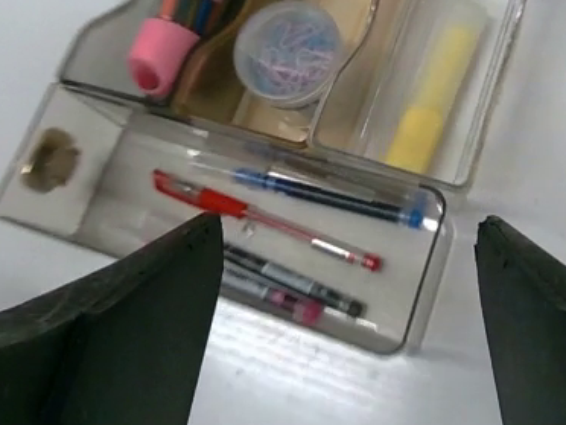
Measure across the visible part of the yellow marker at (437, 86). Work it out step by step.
Actual size ≈ 2.5 cm
Edges: (417, 78), (457, 94)
Size in the image = √((457 − 417)² + (94 − 78)²) = 43 px
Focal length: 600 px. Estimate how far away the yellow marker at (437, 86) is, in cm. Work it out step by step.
Depth = focal length × actual size / size in the image = 600 × 2.5 / 43 = 34.9 cm
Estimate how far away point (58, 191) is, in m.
0.35
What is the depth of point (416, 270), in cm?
32.1
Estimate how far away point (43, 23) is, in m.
0.43
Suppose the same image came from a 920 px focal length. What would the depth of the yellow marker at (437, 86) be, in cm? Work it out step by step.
Depth = focal length × actual size / size in the image = 920 × 2.5 / 43 = 53.5 cm
